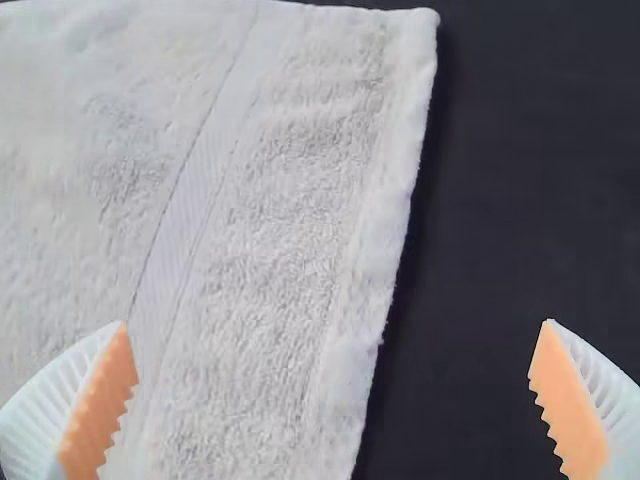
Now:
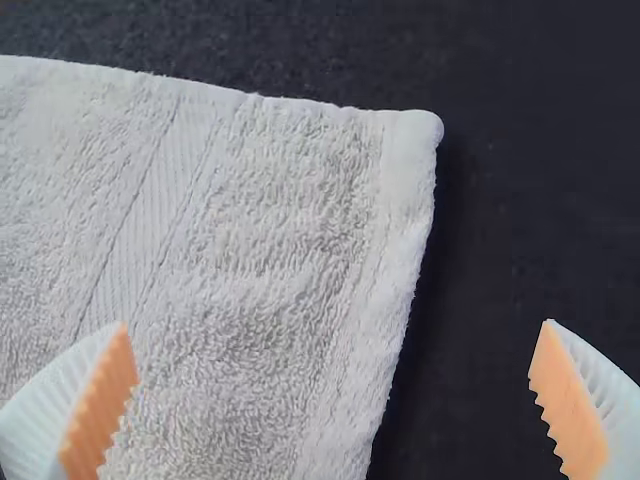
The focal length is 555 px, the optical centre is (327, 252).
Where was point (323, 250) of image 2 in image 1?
[365, 94]
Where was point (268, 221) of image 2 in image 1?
[326, 79]
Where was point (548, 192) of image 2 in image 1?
[519, 63]
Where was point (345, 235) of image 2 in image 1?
[380, 86]
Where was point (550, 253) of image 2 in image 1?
[523, 98]
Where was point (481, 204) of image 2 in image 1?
[471, 69]
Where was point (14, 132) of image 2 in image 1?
[114, 44]
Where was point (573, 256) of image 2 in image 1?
[540, 101]
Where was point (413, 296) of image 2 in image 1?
[429, 120]
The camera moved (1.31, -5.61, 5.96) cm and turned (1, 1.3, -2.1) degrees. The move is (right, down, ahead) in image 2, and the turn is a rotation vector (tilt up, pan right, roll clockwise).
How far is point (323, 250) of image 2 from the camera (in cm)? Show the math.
Match in image 1: (365, 94)
Lens distortion: small
Corrected for the turn = (365, 94) rotated by (-1, -1.3, 2.1) degrees = (358, 106)
Parallax in y = 106 − 250 = -144 px
Pixels from centre = 106 − 252 = -146 px
Depth = (focal length × move down − pixels from centre × move ahead) ÷ parallax = (555 × (-5.61) − (-146) × 5.96) ÷ (-144) = (-3113.55 − (-870.16)) ÷ (-144) = -2243.39 ÷ (-144) = 15.6 cm
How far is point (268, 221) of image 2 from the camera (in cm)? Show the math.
Match in image 1: (326, 79)
Lens distortion: too large to triangulate
Depth by eye ≈ 15.1 cm
